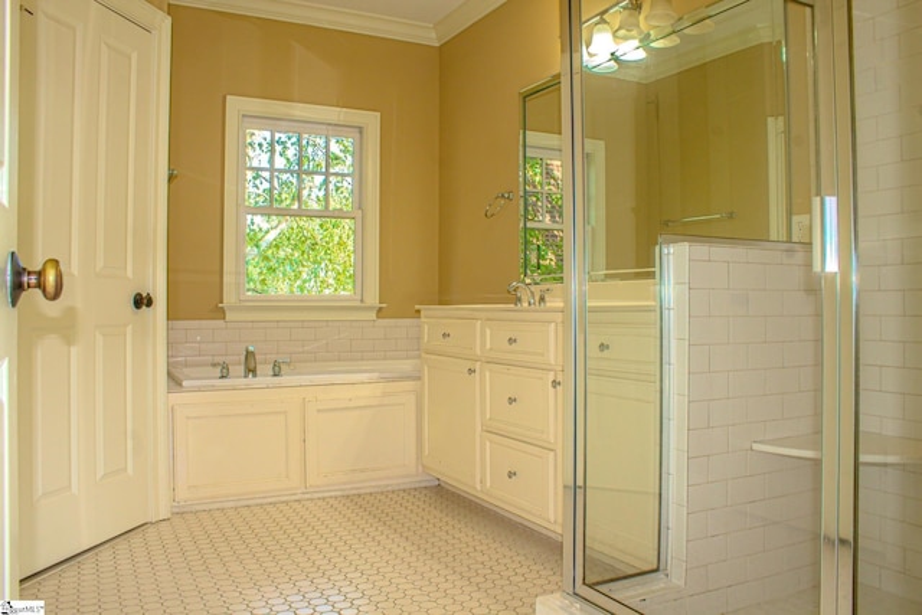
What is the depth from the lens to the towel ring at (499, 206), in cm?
429.3
